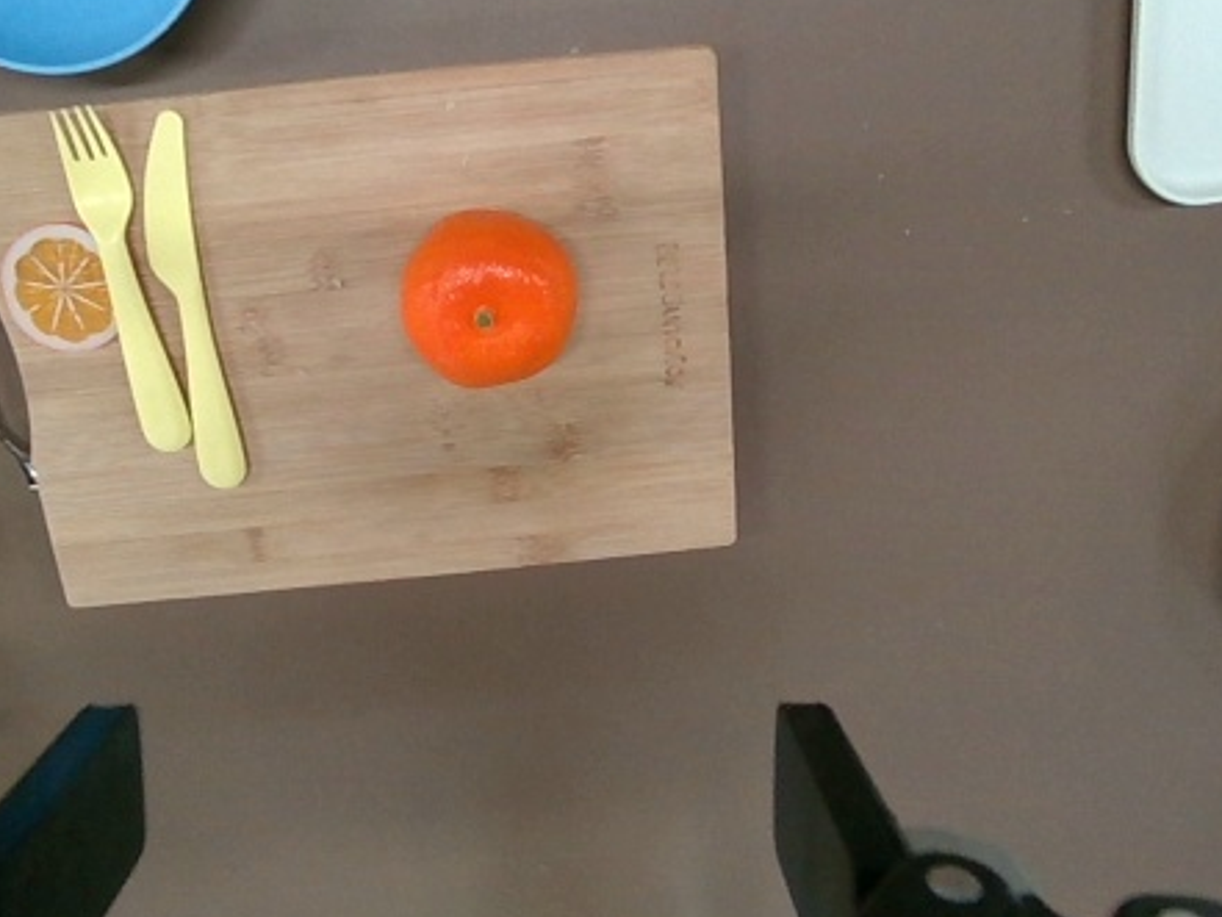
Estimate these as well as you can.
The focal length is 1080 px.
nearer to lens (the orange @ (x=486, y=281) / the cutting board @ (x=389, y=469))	the orange
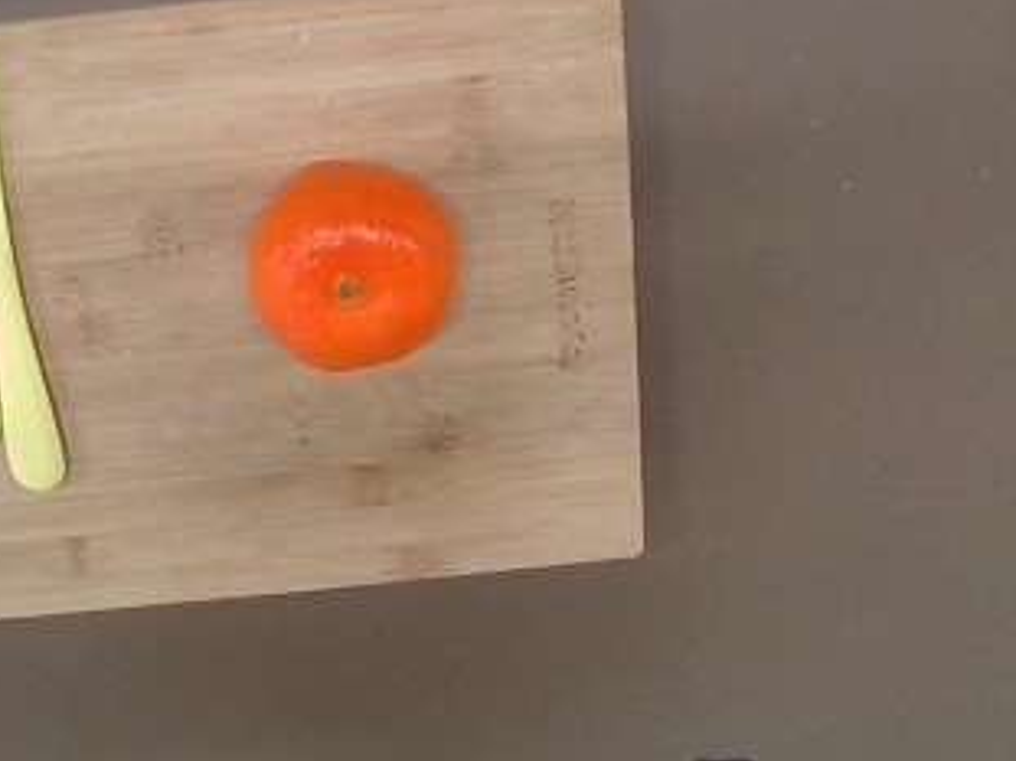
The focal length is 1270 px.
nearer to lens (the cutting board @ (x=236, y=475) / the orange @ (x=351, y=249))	the orange
